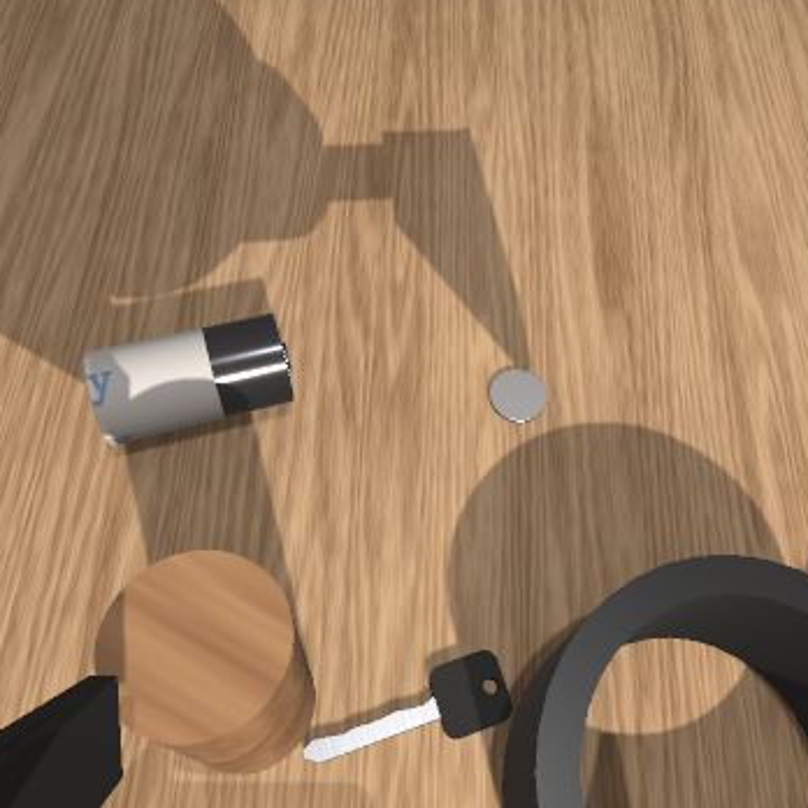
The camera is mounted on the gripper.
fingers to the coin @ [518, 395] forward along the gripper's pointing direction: 14.0 centimetres.
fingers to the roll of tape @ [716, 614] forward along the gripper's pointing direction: 8.1 centimetres.
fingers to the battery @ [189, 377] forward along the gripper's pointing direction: 10.6 centimetres.
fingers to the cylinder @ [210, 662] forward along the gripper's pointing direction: 2.2 centimetres.
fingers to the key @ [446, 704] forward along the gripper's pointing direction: 8.7 centimetres.
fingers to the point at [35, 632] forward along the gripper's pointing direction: 9.0 centimetres.
